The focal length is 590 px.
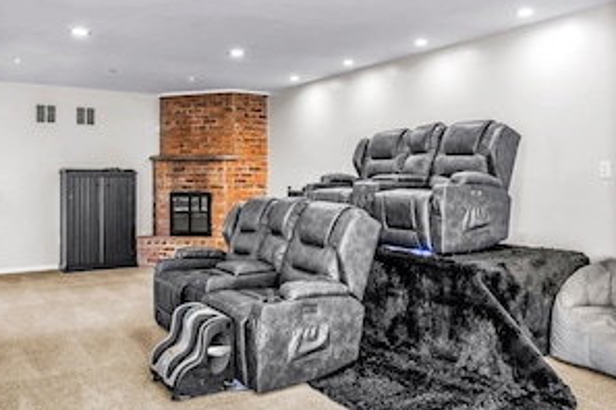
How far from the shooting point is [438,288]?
13.0ft

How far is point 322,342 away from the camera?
12.1 ft

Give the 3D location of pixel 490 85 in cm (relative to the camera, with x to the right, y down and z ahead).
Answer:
(158, -106, 518)

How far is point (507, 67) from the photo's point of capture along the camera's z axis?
5031mm

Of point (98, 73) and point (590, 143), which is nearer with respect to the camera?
point (590, 143)

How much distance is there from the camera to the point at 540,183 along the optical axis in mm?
4891

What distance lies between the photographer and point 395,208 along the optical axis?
172 inches

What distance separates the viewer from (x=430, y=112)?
573 centimetres

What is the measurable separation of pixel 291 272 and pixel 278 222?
1.52 feet

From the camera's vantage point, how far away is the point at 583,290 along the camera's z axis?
418 cm

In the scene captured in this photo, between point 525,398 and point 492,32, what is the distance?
304cm

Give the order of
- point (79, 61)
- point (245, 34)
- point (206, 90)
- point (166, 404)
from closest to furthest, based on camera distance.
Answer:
point (166, 404) < point (245, 34) < point (79, 61) < point (206, 90)

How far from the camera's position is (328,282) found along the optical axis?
3.82 metres

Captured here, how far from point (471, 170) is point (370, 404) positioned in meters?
2.15

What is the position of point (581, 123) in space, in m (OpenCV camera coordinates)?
(2.06, -0.64, 4.57)

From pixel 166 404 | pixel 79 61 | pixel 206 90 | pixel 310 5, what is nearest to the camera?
pixel 166 404

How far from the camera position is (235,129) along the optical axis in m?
7.91

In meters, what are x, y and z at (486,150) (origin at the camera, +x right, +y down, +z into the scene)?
(1.37, -0.44, 4.65)

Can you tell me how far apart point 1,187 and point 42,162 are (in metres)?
0.59

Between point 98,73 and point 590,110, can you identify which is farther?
point 98,73

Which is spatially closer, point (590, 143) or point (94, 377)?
point (94, 377)

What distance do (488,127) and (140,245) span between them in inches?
196

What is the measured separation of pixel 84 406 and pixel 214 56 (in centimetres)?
364
